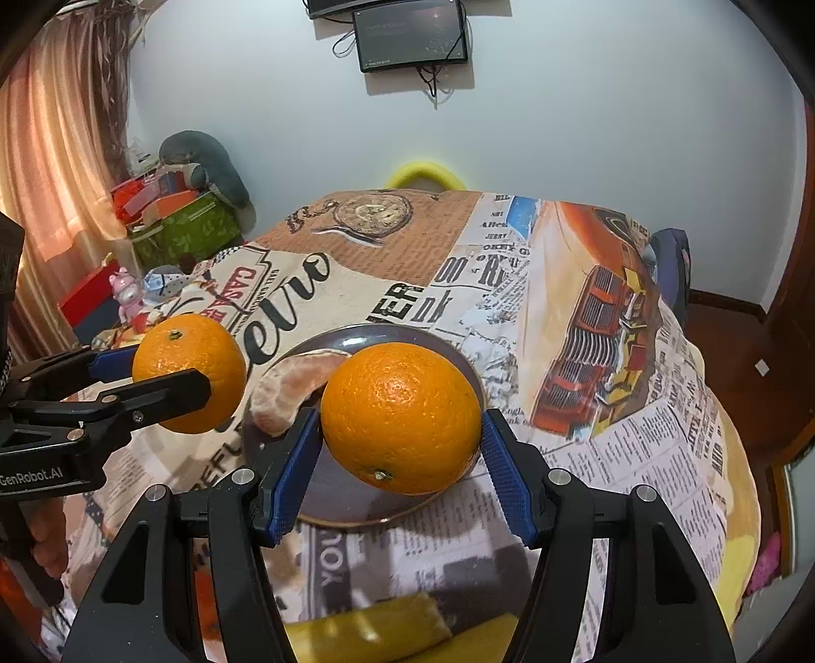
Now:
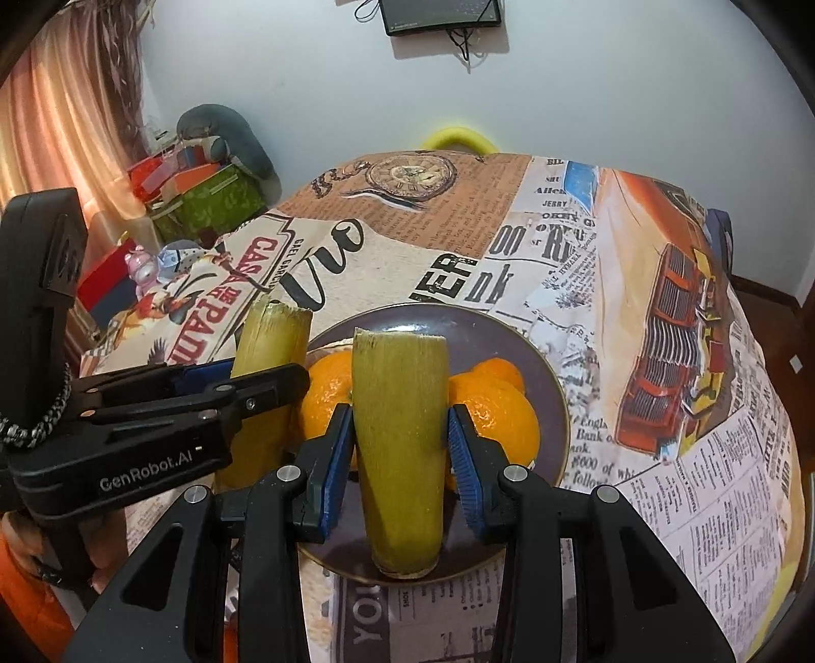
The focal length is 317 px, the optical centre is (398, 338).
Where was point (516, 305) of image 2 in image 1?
[453, 323]
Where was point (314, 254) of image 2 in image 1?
[288, 282]
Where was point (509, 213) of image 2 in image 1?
[455, 246]
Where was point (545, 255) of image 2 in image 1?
[481, 281]
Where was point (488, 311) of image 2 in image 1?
[429, 329]
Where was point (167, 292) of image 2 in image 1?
[160, 312]
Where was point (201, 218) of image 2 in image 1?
[180, 244]
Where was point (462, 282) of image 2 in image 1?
[410, 306]
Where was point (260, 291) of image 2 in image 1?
[242, 314]
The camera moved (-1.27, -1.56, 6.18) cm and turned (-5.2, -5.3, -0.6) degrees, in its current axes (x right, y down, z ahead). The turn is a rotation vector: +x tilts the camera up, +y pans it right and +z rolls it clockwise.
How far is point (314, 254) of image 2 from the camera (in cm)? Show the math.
In image 1: (288, 282)
Lens distortion: small
Without the rotation = (288, 282) rotated by (5.2, 5.3, 0.6) degrees = (319, 253)
Shift in x = 319 - 314 = 5 px, too small to triangulate
Depth: about 32.1 cm
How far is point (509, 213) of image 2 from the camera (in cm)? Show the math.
In image 1: (455, 246)
Lens distortion: too large to triangulate
Depth: about 34.2 cm
